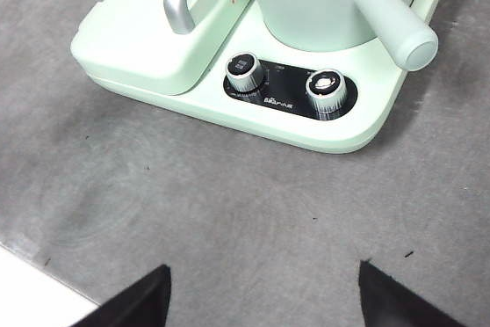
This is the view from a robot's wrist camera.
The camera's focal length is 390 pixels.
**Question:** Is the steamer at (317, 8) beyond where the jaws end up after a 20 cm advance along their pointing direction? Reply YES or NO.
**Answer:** YES

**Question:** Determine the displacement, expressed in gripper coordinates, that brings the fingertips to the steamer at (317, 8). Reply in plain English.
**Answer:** Move 4.5 cm right, 8.7 cm up and 25.7 cm forward.

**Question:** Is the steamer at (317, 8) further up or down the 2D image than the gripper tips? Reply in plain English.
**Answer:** The steamer at (317, 8) is further up in the 2D image.

